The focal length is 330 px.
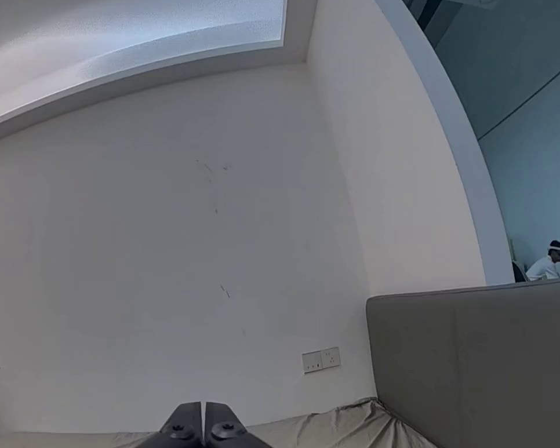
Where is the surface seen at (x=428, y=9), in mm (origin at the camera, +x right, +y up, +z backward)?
(1903, 2578, -3273)

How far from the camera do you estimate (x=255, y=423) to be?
4.413 feet

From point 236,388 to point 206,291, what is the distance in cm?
48.2

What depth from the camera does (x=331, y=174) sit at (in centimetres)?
168.0

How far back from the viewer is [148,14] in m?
1.638

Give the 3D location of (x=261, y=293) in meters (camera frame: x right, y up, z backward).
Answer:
(-0.080, -0.321, -1.503)

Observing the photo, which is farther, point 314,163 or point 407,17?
point 314,163

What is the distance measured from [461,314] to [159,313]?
49.54 inches

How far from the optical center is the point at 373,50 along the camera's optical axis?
3.574 ft

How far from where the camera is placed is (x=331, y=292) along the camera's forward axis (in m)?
1.534

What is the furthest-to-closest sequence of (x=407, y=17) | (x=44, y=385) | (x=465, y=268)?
(x=44, y=385)
(x=407, y=17)
(x=465, y=268)

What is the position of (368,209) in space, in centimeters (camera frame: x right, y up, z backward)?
(40.1, 7.0, -147.4)

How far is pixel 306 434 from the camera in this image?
3.772ft

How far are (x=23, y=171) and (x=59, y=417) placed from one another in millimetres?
1463

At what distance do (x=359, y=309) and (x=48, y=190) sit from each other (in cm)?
178.2

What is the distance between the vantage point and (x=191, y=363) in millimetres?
1393

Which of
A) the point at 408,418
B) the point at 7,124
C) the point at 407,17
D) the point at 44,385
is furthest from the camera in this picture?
the point at 7,124

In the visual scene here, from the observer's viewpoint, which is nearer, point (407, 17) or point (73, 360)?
point (407, 17)

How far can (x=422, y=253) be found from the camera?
41.89 inches

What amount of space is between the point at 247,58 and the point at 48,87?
122.8 cm

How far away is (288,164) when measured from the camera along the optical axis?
5.493 feet

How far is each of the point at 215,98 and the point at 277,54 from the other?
0.446 m
